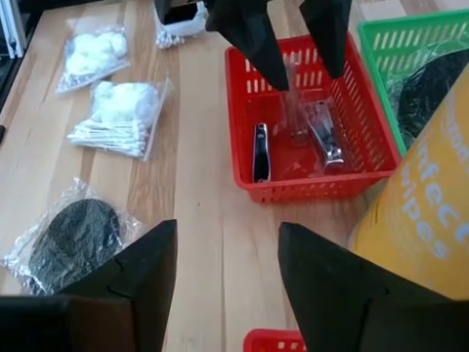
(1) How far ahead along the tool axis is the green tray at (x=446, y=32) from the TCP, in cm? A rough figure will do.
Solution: 22cm
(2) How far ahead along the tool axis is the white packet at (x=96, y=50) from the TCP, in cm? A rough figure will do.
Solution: 33cm
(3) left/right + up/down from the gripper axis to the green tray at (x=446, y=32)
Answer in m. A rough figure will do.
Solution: right: 0.21m, up: 0.08m
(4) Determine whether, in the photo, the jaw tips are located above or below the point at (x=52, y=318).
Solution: above
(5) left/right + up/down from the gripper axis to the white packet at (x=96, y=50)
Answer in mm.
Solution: left: 139mm, up: 66mm
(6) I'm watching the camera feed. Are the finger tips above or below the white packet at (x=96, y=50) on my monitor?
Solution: below
